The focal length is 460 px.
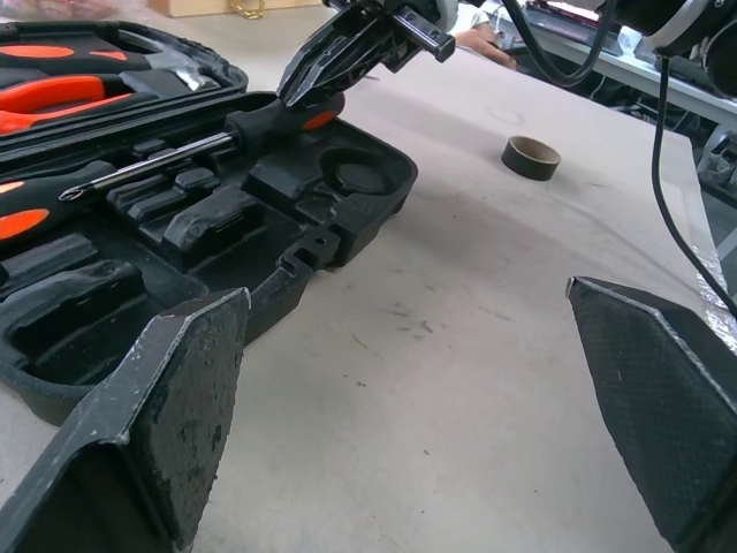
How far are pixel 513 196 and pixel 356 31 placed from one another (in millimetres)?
177

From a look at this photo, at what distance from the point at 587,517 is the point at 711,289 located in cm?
24.2

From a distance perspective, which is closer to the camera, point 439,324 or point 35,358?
point 35,358

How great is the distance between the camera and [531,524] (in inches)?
6.40

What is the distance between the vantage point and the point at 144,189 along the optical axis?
22.5 centimetres

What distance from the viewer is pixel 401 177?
288 millimetres

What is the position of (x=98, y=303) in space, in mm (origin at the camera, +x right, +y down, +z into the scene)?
(-101, 10, 170)

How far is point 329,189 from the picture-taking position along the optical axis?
0.883 feet

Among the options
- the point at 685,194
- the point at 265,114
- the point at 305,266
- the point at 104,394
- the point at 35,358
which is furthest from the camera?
the point at 685,194

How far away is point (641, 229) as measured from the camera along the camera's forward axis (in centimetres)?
37.3

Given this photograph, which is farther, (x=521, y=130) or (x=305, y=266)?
(x=521, y=130)

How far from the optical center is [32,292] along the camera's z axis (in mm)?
157

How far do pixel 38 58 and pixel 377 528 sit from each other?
32.7 centimetres

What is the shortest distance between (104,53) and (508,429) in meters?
0.35

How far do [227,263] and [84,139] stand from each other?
9.9 centimetres

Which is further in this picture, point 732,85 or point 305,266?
point 732,85

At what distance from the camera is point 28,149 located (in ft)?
0.69

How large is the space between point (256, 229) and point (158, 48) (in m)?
0.22

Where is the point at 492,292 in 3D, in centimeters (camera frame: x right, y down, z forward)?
(7.2, 0.9, 26.1)

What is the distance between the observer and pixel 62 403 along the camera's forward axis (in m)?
0.14

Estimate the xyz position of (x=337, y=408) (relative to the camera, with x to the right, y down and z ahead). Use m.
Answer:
(-0.012, 0.052, 0.178)

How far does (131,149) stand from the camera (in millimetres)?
245

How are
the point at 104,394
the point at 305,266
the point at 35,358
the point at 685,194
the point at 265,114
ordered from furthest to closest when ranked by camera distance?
the point at 685,194 > the point at 265,114 > the point at 305,266 > the point at 35,358 > the point at 104,394
